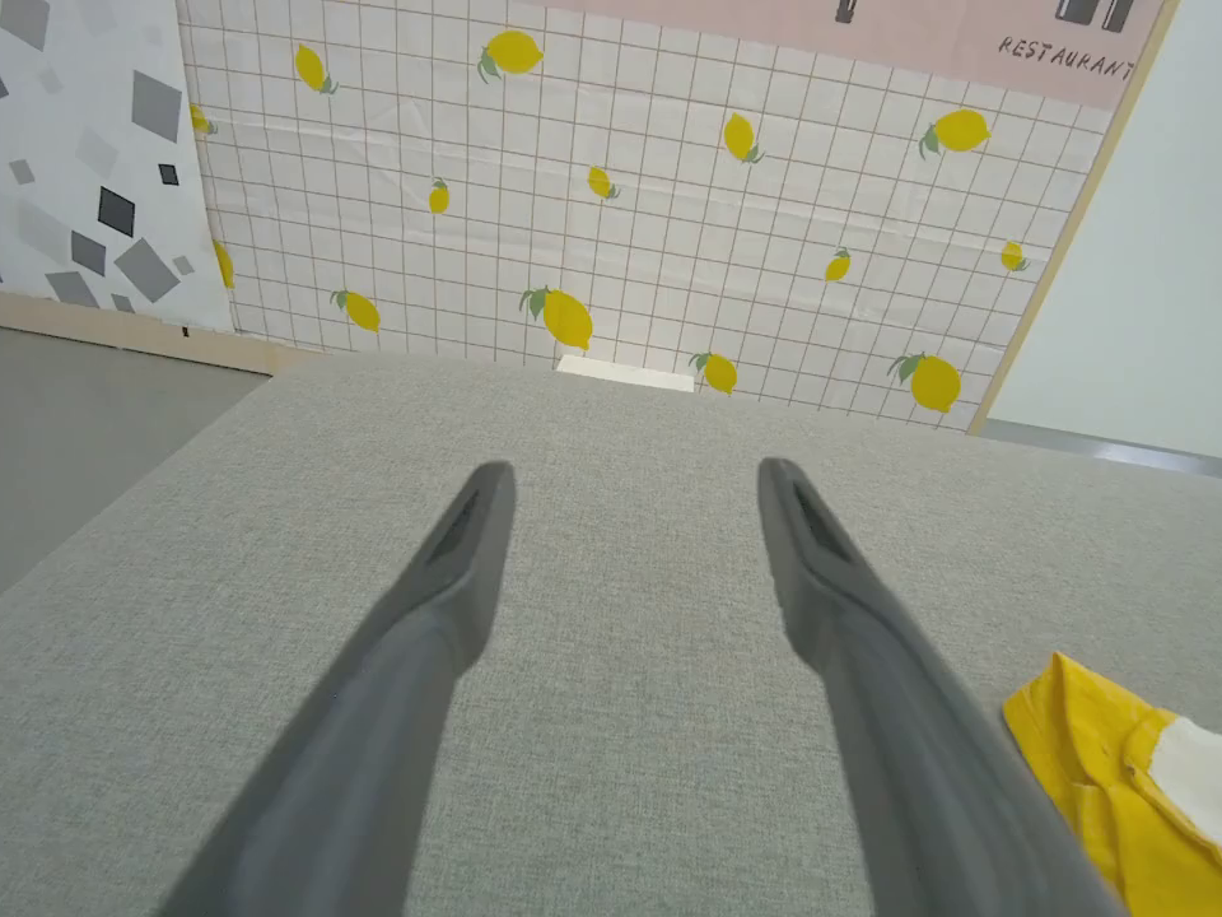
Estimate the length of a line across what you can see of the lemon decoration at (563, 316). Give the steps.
Actual span ≈ 11.2 cm
Edges: (534, 290), (588, 339)
Span in the image = sqrt((588 - 534)^2 + (339 - 290)^2) = 73 px
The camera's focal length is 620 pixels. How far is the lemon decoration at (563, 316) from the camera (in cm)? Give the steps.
Distance = focal length * actual span / span in the image = 620 * 11.2 / 73 = 95.1 cm
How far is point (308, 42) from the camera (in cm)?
80.6
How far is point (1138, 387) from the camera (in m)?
1.117
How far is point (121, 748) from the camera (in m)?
0.211
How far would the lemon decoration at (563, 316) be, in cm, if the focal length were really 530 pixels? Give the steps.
Distance = focal length * actual span / span in the image = 530 * 11.2 / 73 = 81.3 cm
